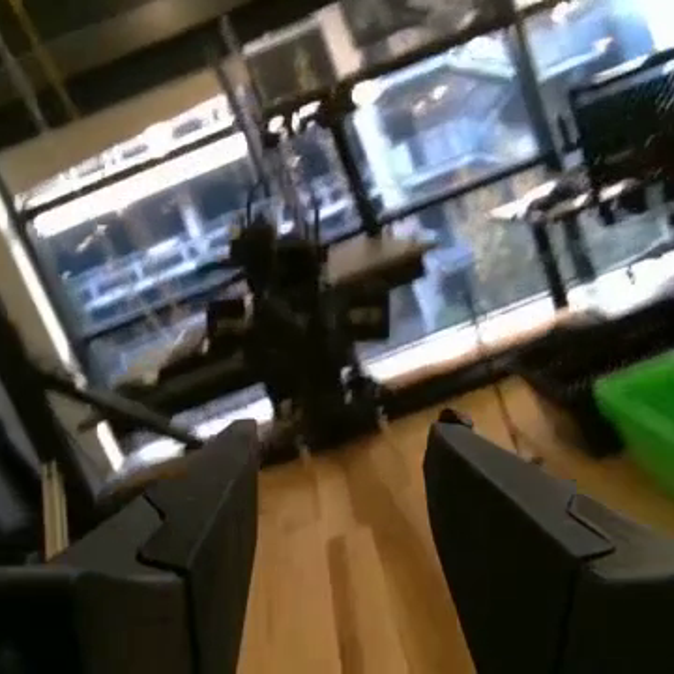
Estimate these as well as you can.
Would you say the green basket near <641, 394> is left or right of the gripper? Right
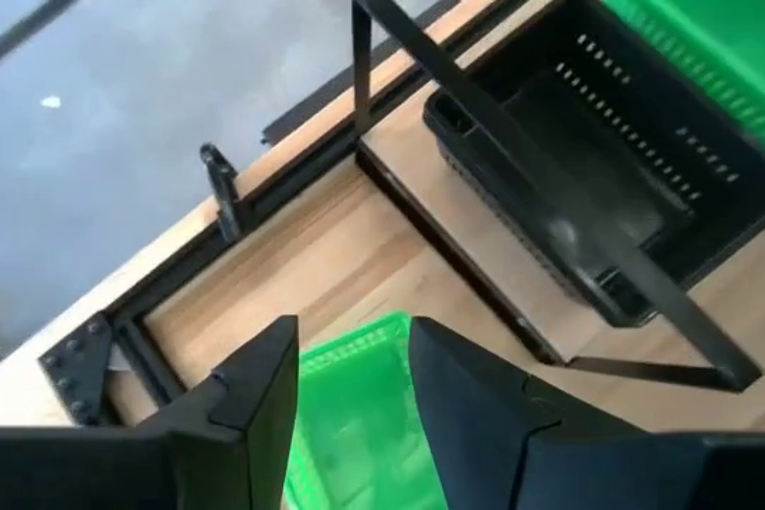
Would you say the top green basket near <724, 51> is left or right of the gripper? Right
